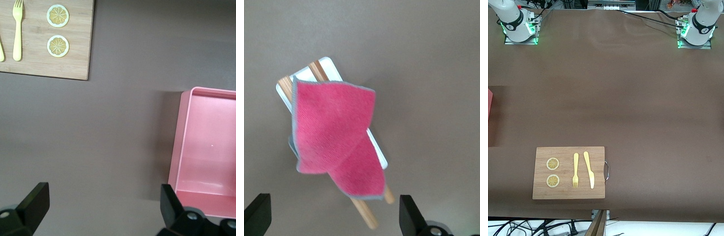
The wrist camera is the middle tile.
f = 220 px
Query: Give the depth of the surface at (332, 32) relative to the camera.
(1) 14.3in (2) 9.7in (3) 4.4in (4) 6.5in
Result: (1)
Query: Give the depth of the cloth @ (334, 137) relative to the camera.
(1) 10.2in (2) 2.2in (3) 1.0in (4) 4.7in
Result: (1)
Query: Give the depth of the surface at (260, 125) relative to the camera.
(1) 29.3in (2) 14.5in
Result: (2)
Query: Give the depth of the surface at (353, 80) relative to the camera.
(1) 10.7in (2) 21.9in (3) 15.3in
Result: (3)
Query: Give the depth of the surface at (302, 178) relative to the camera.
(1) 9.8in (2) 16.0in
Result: (2)
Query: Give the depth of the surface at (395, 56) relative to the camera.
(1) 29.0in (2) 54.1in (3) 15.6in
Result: (3)
